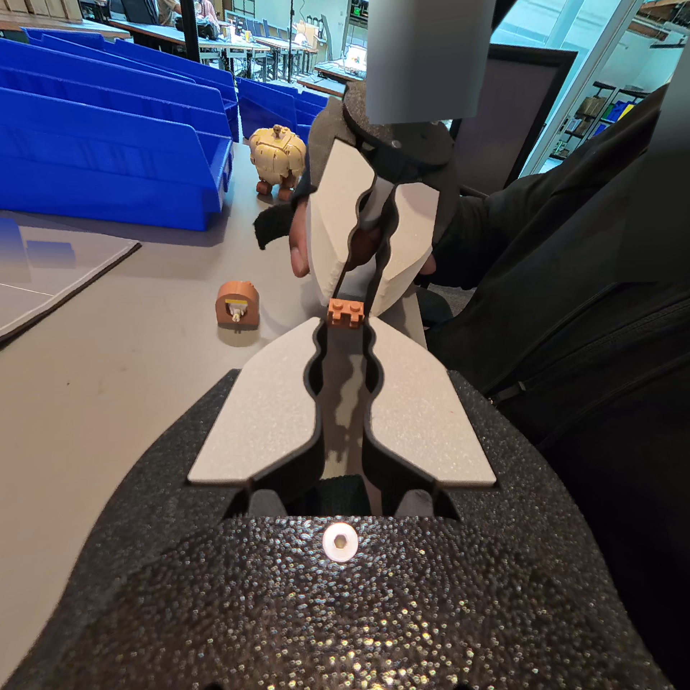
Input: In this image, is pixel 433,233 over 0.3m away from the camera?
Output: no
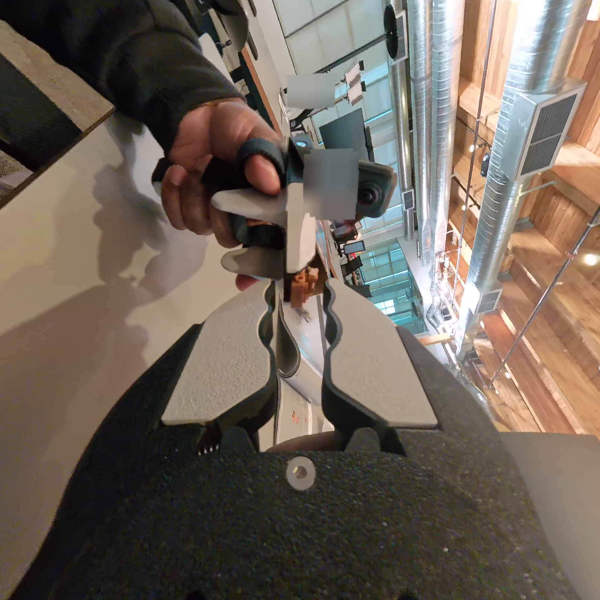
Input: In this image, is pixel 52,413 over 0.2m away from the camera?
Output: no
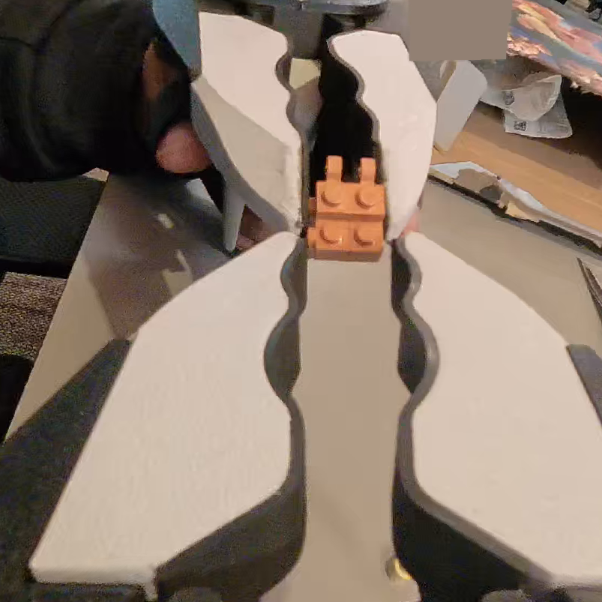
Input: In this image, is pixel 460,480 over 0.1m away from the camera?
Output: no
